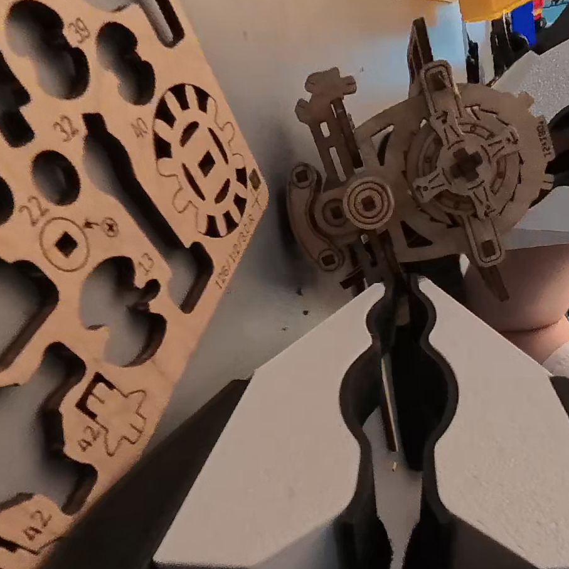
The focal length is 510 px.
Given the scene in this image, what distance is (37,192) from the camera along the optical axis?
8.1cm

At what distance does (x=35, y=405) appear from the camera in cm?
8.0

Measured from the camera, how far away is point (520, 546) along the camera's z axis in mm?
58

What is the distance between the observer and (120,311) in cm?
9.5

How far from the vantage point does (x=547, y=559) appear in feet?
0.18

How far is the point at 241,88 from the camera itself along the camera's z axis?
0.14 m

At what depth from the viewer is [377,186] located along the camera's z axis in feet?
0.43

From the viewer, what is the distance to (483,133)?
127mm
